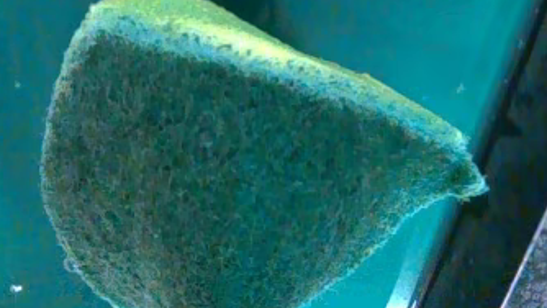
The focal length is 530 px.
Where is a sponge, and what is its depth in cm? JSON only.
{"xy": [243, 163], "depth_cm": 8.0}
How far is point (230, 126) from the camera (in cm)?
7.9
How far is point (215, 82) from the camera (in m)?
0.08
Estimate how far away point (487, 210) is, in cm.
17.7
